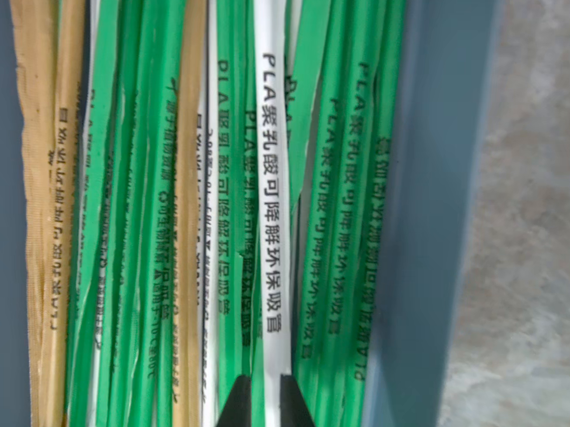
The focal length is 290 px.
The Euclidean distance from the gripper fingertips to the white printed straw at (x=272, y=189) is 63 mm.
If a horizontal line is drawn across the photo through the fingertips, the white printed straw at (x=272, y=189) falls above it.
